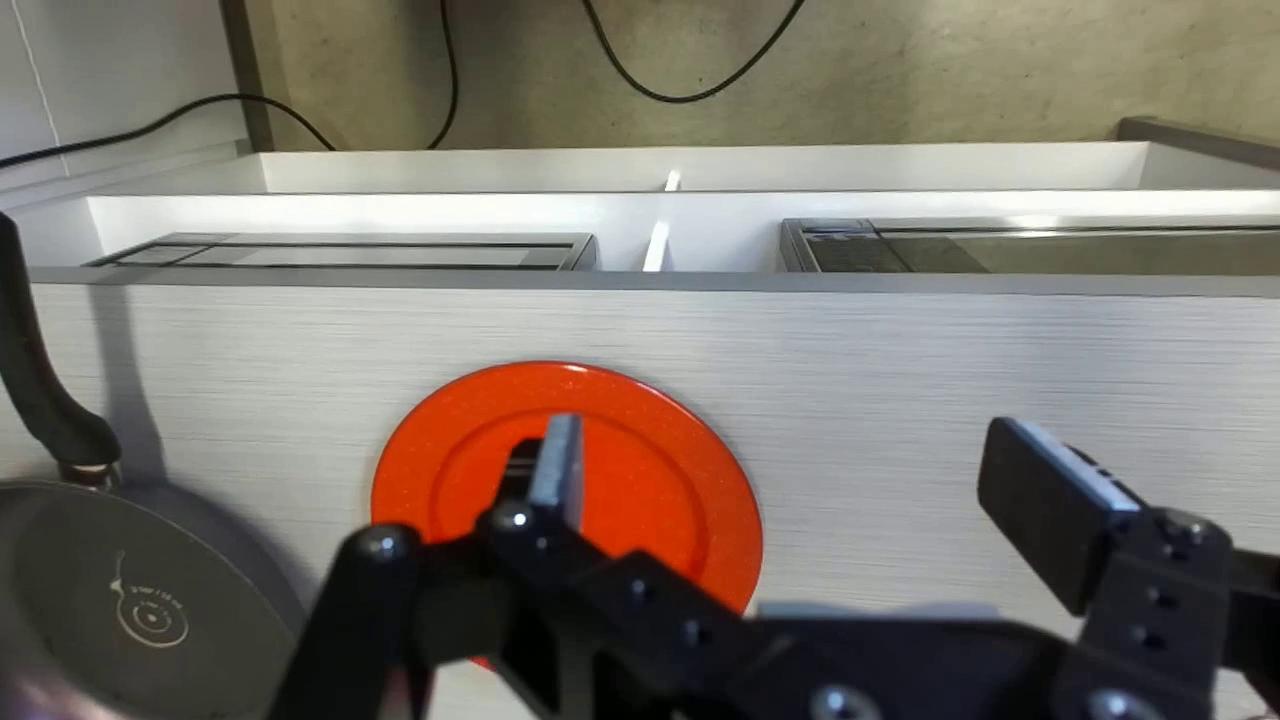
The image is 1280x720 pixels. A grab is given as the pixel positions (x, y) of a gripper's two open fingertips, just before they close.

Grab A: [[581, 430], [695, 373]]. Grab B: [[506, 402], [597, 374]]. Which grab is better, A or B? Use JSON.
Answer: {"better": "A", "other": "too_narrow"}

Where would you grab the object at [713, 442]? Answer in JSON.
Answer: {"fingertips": [[547, 433], [555, 342]]}

